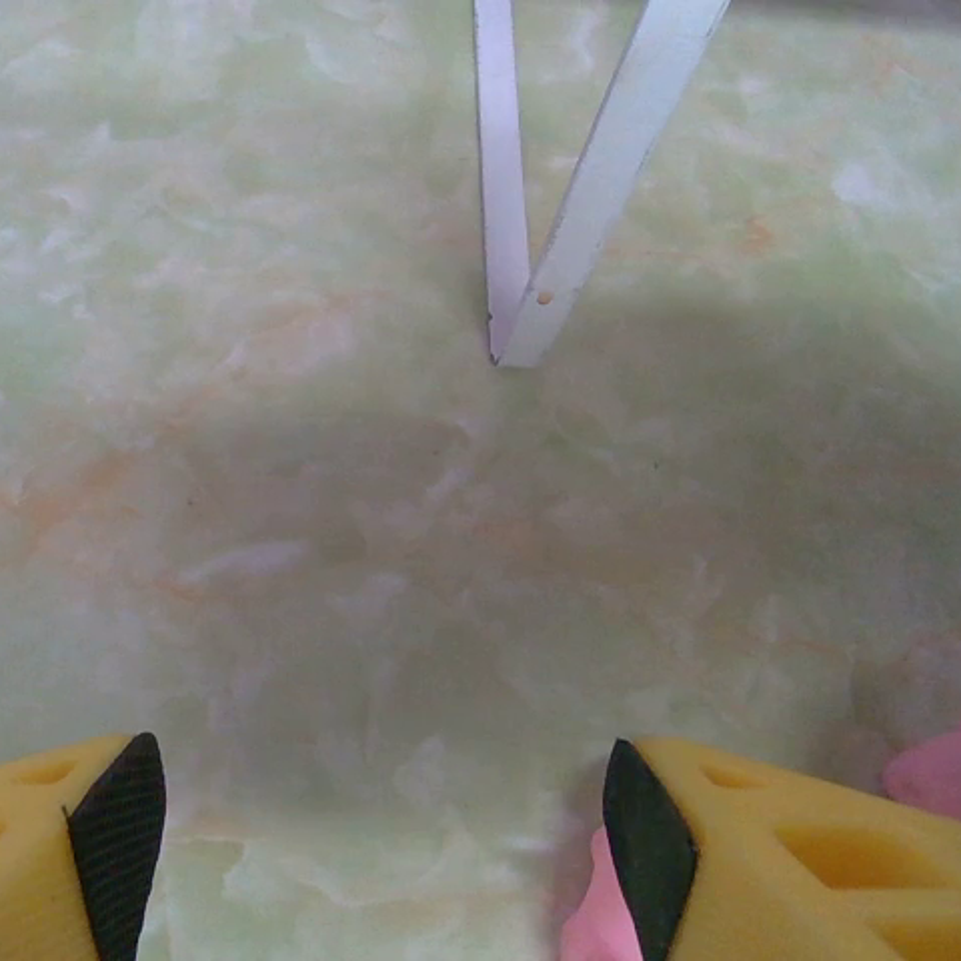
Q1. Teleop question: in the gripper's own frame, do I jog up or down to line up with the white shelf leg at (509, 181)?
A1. Go up.

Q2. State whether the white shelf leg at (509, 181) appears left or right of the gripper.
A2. For the white shelf leg at (509, 181), it's right.

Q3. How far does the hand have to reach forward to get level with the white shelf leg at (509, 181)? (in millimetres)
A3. 172 mm or so.

